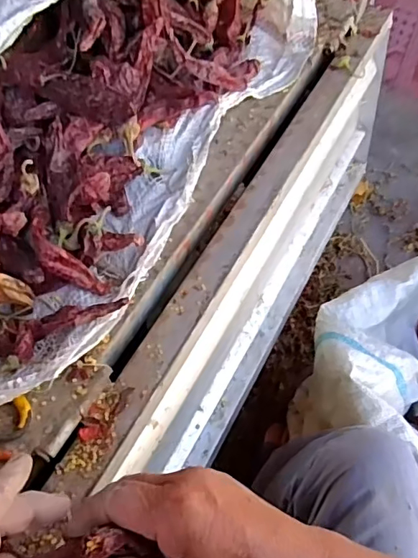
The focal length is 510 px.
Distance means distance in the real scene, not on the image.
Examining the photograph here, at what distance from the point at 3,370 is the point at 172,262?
7.40 inches

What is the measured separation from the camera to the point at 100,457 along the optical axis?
15.11 inches

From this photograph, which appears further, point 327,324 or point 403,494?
point 327,324

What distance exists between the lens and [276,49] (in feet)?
2.225

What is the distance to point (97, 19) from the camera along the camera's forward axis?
51.9 cm

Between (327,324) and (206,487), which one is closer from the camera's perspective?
(206,487)

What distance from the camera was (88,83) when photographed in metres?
0.490

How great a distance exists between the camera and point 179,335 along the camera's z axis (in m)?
0.455

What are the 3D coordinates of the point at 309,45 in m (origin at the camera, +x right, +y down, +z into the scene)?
(0.122, -0.280, 0.659)

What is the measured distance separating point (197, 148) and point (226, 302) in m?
0.170

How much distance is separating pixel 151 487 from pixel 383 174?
1321 millimetres

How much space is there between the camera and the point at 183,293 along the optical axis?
1.605ft

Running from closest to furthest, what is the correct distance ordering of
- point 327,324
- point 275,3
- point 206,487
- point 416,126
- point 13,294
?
1. point 206,487
2. point 13,294
3. point 275,3
4. point 327,324
5. point 416,126

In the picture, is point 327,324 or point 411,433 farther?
point 327,324

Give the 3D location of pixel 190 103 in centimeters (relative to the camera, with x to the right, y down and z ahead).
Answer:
(-1.9, -17.5, 53.9)

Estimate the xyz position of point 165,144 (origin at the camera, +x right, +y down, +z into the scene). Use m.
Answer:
(-0.047, -0.141, 0.569)

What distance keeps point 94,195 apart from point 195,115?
17.4cm

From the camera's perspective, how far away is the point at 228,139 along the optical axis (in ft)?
1.990

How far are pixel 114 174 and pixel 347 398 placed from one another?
0.419m

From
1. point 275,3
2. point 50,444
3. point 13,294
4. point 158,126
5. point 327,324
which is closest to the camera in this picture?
point 50,444

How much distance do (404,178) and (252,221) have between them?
1.104 m

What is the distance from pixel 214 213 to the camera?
560mm

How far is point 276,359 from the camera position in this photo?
1.111 m
